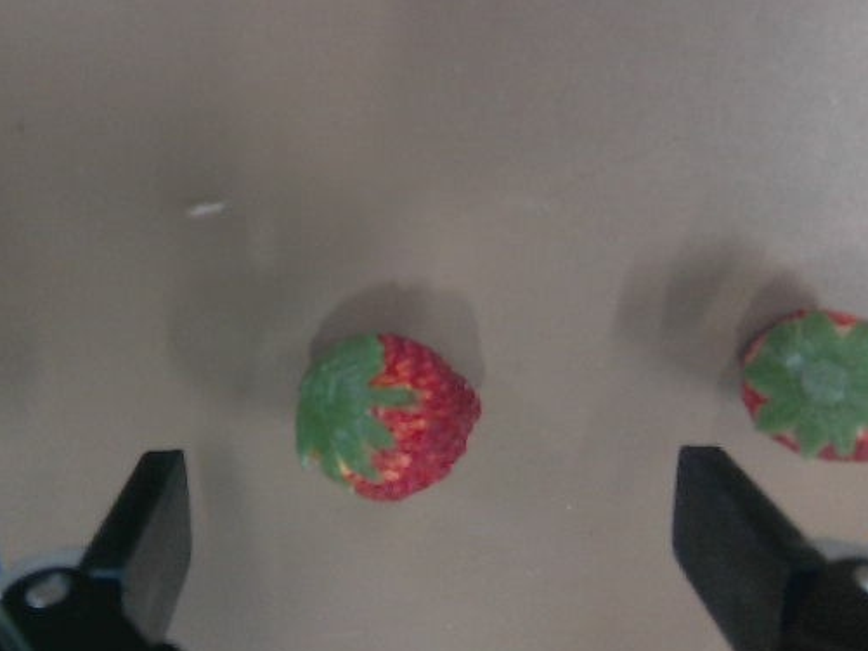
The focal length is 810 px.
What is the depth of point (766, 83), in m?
0.143
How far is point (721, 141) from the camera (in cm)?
14.8
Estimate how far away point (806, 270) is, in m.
0.168
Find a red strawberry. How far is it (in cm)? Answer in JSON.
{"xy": [385, 419], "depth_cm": 13.9}
